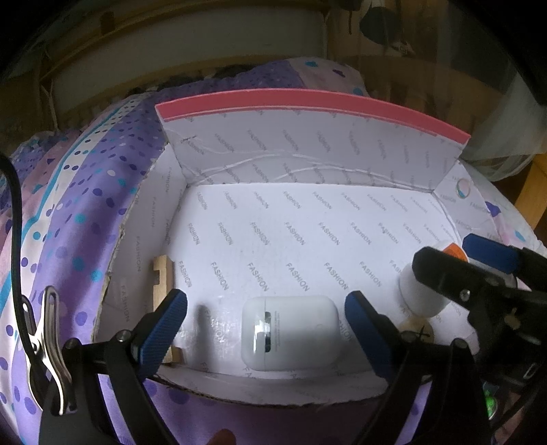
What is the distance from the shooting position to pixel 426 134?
0.130m

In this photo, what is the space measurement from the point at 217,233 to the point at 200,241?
0.58 inches

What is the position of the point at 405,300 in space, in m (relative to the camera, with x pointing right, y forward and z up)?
(0.092, 0.111, -0.044)

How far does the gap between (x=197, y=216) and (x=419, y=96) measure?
72.6cm

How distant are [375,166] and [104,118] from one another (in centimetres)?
55.7

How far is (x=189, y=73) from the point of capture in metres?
0.872

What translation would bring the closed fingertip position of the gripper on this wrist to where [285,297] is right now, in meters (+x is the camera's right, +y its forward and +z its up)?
(0.010, -0.025, 0.001)

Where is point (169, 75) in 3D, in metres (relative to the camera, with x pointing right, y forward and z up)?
(-0.552, 0.863, 0.899)

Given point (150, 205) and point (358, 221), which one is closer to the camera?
point (150, 205)

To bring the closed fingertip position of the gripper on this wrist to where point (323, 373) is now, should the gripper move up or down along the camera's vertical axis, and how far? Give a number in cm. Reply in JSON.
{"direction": "down", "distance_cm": 4.4}

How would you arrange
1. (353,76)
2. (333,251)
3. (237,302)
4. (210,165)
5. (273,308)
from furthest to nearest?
(353,76), (210,165), (333,251), (237,302), (273,308)

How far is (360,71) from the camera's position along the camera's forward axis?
2.165ft

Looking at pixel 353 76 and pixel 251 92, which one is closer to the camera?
pixel 251 92

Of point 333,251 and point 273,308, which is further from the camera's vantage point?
point 333,251

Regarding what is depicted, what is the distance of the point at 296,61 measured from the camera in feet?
1.629

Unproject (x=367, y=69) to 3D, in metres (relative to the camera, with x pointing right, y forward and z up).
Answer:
(0.427, 0.610, 0.690)

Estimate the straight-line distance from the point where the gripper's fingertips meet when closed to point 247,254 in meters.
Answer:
0.029

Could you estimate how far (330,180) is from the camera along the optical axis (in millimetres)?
189

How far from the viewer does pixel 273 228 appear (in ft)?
0.528

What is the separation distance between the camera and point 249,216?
0.558ft

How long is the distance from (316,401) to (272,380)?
35mm

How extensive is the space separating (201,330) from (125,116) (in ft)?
1.537

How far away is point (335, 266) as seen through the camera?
5.37 inches

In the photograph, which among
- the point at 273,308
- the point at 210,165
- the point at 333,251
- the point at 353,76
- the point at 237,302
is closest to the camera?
the point at 273,308

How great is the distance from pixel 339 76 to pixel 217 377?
2.295ft

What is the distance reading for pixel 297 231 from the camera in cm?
15.8

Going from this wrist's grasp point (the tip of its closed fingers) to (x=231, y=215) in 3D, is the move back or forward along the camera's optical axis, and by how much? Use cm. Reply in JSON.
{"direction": "forward", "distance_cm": 4.2}
